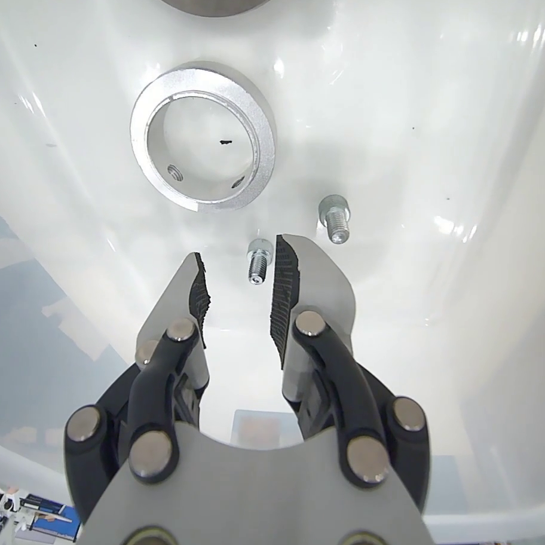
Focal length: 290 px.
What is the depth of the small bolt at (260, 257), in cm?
13.9
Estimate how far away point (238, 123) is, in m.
0.100
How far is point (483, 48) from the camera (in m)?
0.077
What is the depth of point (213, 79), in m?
0.082
